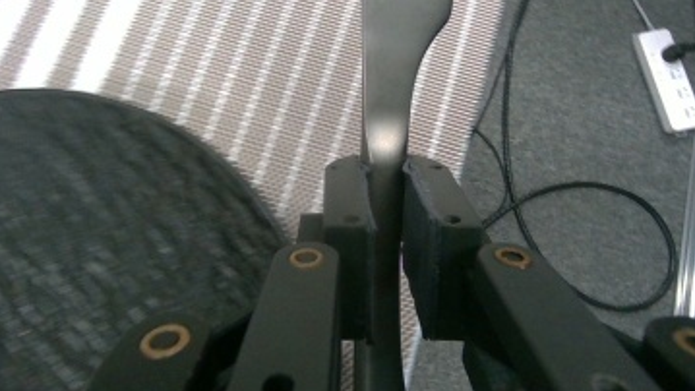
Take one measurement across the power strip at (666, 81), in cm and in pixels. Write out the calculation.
Physical size: about 23.4 cm
Edges: (648, 31), (685, 130)
Size in pixels = sqrt((685 - 648)^2 + (130 - 31)^2) = 106 px
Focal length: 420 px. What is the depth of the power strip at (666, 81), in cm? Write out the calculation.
Depth = focal length * physical size / size in pixels = 420 * 23.4 / 106 = 92.7 cm
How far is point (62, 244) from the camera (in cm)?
15.0
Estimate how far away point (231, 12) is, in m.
0.182
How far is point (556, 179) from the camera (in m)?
0.863
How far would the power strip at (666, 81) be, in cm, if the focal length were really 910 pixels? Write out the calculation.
Depth = focal length * physical size / size in pixels = 910 * 23.4 / 106 = 200.9 cm
